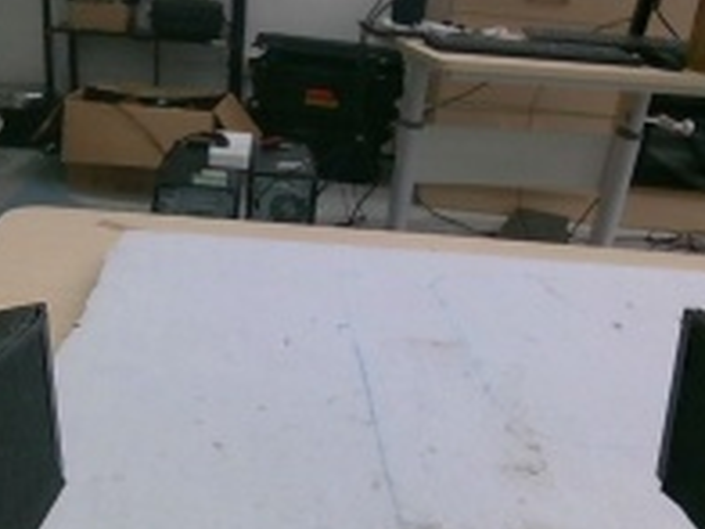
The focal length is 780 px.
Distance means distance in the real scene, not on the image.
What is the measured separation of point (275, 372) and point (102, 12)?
2959mm

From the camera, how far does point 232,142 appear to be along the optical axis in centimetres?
189.1

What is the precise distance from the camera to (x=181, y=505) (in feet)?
0.869

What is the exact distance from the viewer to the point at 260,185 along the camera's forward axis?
181.9 cm

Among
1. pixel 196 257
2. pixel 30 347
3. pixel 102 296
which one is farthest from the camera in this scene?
pixel 196 257

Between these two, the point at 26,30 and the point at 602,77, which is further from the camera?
the point at 26,30

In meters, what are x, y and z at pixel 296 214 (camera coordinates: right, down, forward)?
(-0.136, -0.117, 1.859)

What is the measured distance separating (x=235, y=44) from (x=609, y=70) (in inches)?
66.61

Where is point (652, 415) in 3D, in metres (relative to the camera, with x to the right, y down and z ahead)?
(0.137, 0.070, 0.366)

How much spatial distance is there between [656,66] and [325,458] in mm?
1700

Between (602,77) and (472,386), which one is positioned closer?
(472,386)

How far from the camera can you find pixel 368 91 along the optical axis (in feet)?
8.682

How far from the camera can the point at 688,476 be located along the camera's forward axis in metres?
0.102

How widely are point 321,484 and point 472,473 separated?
0.061 m

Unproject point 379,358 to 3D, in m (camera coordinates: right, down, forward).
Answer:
(0.013, 0.046, 0.386)

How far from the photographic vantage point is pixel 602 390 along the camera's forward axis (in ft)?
1.255

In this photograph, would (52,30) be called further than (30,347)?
Yes

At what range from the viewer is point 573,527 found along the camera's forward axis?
28.2 cm

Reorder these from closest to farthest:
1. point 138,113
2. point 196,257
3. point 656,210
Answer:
point 196,257 → point 138,113 → point 656,210

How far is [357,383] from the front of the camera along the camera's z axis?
1.184ft

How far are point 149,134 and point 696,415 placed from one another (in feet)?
8.618

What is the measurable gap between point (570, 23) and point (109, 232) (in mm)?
2129

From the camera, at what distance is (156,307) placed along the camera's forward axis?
0.412 m
